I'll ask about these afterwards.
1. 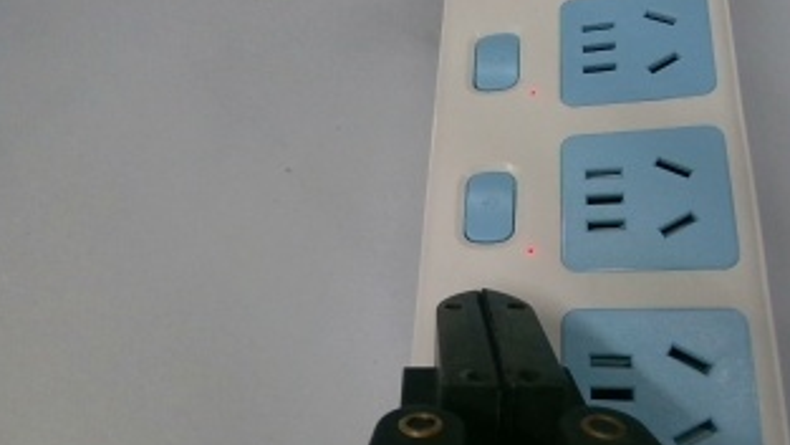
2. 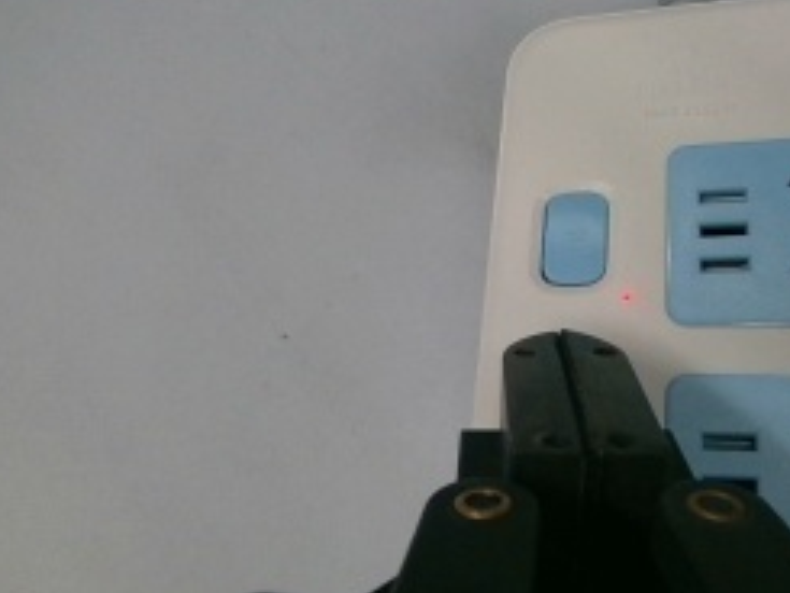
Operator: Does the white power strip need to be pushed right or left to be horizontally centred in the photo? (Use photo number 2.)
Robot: left
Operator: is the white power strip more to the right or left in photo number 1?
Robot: right
